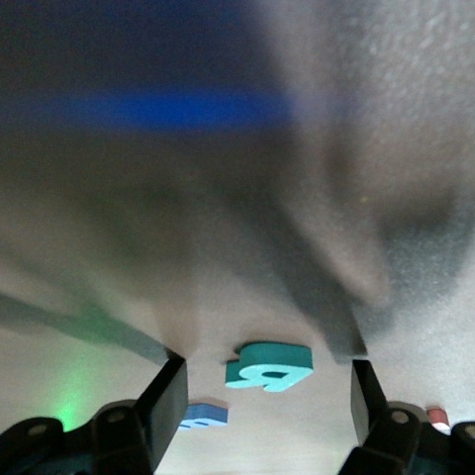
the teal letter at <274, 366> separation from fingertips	3.7 cm
